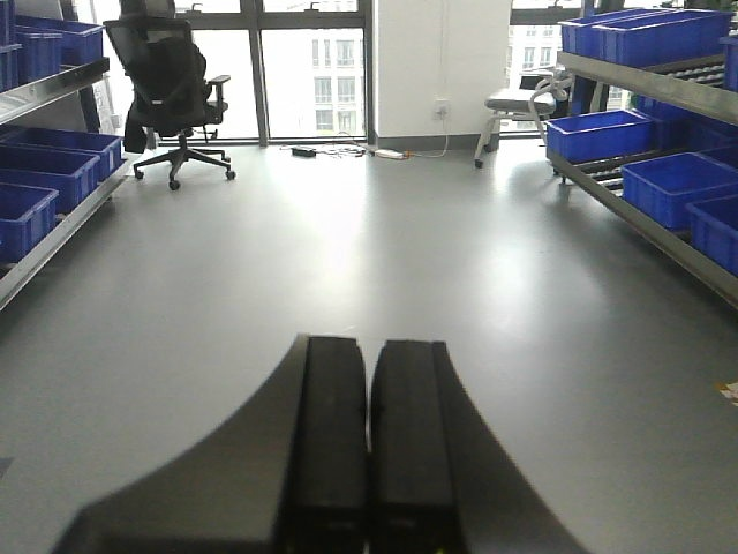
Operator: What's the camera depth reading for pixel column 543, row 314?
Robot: 201 cm.
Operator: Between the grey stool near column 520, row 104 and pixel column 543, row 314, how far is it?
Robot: 199 cm.
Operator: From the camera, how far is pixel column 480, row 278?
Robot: 228 cm.
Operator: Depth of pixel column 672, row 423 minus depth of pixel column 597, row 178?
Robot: -129 cm.
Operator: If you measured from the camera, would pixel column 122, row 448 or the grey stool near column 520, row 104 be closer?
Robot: Pixel column 122, row 448.
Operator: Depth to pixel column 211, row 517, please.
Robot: 6 cm.
